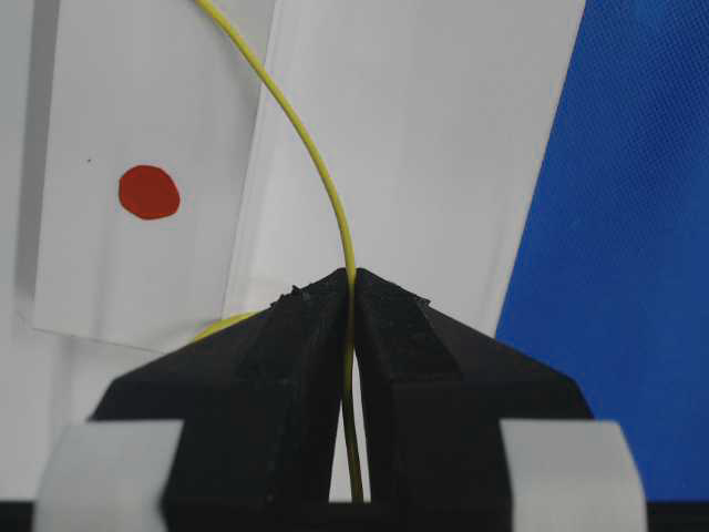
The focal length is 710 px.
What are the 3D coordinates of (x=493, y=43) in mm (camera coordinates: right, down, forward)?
(44, -63, 205)

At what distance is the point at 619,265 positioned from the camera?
0.761 ft

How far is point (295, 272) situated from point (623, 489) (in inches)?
6.59

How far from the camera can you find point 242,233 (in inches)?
8.02

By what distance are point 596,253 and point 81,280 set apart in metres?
0.161

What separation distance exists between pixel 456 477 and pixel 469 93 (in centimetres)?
16.3

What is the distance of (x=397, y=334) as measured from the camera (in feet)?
0.345

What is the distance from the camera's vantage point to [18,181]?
21.1 centimetres

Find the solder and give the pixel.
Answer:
[315, 154]

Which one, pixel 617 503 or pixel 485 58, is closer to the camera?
pixel 617 503

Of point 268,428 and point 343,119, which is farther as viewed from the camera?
point 343,119

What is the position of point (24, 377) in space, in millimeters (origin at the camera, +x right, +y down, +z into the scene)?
(-104, 38, 231)

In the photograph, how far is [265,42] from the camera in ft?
0.605

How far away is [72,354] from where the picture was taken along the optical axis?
0.751 ft

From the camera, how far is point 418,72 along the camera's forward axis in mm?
208

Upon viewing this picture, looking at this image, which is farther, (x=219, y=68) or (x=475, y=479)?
(x=219, y=68)

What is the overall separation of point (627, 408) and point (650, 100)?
0.107 m

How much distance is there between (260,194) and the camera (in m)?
0.215
